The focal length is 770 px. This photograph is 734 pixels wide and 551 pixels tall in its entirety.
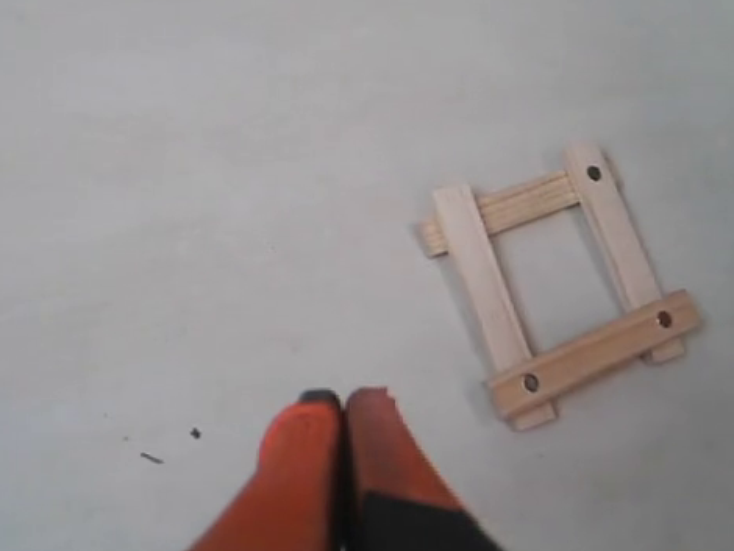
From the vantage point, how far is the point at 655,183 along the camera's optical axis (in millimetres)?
393

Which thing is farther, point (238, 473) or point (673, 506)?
point (673, 506)

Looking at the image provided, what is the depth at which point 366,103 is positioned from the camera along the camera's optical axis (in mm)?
365

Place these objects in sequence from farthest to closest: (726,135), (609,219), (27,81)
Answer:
(726,135) → (609,219) → (27,81)

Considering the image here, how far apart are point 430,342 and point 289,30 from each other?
0.541 ft

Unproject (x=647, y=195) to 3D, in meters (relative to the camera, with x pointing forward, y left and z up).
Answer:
(0.389, -0.139, 0.040)

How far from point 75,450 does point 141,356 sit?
0.041m

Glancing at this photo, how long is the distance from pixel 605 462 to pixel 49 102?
0.282 m

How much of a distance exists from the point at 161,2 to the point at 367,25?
10.0cm

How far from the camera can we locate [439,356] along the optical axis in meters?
0.332

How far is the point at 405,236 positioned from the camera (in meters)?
0.347

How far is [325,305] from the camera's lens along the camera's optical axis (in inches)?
12.84

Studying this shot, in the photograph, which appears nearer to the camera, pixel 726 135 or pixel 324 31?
pixel 324 31

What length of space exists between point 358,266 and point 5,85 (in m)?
0.169

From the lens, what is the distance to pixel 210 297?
1.031 ft

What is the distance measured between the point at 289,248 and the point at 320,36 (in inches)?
4.47

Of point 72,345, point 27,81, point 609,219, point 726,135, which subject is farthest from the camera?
point 726,135

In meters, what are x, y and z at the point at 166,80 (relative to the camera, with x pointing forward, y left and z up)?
(0.341, 0.091, 0.088)

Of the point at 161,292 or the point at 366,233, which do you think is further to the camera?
the point at 366,233

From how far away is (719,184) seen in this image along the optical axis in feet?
1.320

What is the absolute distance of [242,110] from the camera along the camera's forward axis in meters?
0.347

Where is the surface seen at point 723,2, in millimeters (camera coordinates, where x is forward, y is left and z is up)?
(451, -207, 159)

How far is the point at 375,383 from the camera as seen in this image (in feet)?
1.053
